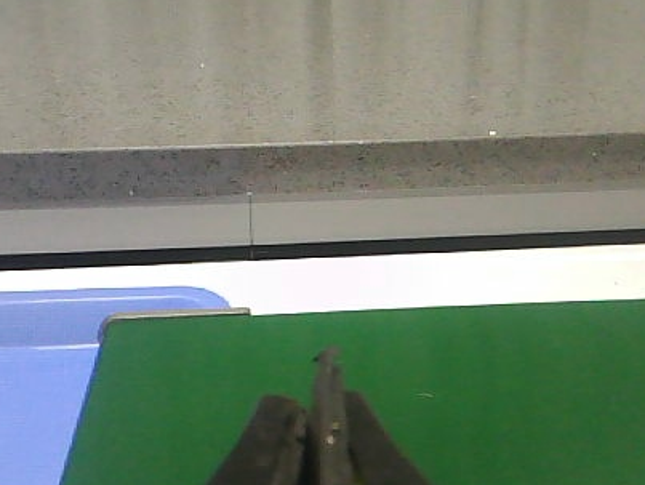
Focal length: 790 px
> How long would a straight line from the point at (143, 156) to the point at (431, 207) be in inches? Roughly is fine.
8 inches
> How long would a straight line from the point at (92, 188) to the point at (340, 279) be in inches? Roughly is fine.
7 inches
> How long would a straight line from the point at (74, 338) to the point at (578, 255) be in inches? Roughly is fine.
15 inches
